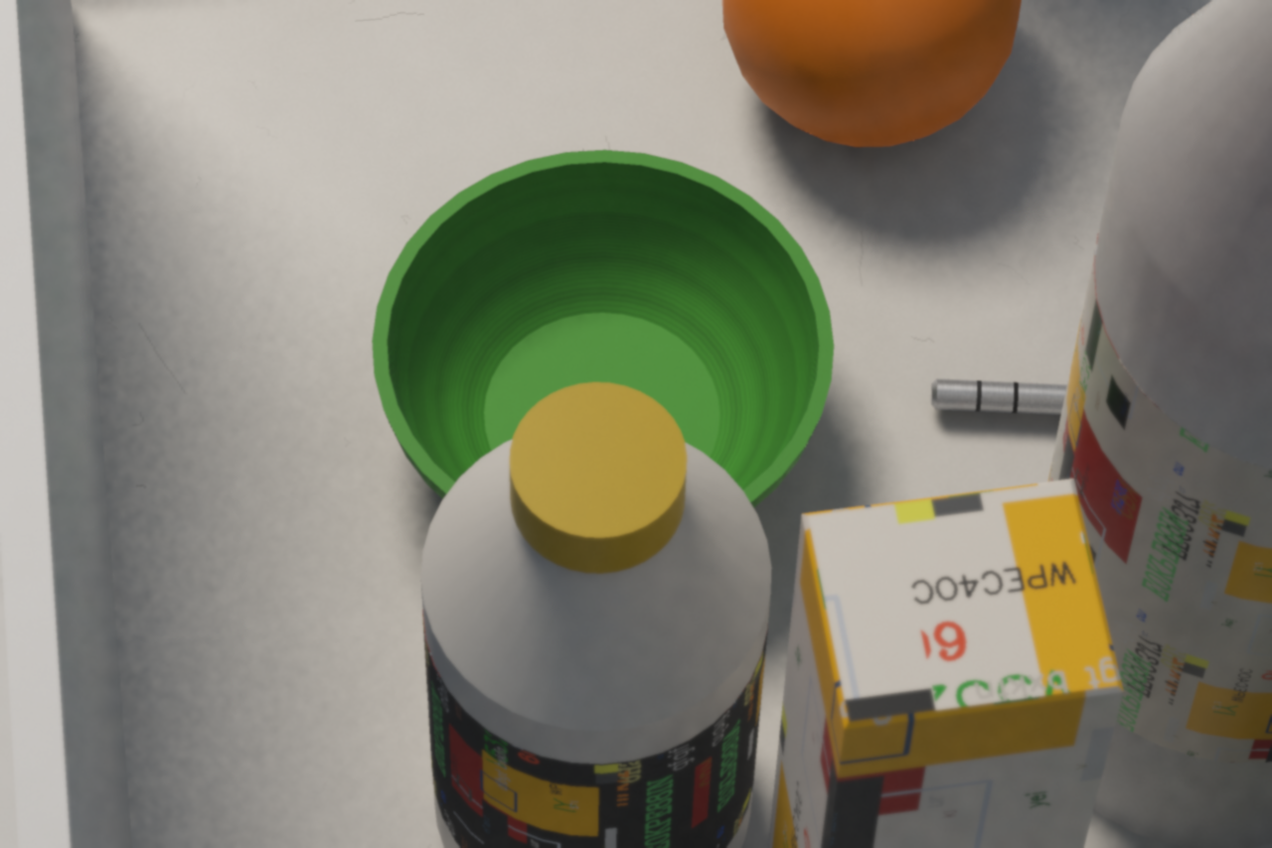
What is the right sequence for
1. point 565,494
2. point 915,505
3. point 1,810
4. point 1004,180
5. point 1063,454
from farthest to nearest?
point 1004,180 → point 1,810 → point 1063,454 → point 565,494 → point 915,505

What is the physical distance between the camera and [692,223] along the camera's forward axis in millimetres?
898

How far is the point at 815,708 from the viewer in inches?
27.62

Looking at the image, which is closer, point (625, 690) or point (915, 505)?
point (915, 505)

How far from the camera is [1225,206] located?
686 millimetres

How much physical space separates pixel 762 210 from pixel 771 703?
0.10m

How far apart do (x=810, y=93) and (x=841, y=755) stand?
25.2 centimetres

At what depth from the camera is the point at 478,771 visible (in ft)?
2.60

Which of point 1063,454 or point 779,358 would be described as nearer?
point 1063,454

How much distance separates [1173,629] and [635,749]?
0.10m

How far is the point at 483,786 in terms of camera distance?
2.619 ft

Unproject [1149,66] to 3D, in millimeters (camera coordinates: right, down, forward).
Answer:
(84, -58, 716)

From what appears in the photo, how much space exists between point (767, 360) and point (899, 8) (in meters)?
0.08

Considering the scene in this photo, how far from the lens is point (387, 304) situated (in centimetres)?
87.4

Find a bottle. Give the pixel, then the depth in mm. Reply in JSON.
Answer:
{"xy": [594, 636], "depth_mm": 752}

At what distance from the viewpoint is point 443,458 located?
87.8 centimetres

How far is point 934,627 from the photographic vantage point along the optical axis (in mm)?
677

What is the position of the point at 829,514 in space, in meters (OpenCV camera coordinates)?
(0.030, 0.014, 0.686)
